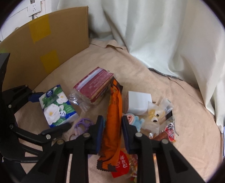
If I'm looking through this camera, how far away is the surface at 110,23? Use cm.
23.8 cm
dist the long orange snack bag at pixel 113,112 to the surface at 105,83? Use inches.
2.2 in
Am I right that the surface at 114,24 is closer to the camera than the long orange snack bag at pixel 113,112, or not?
nope
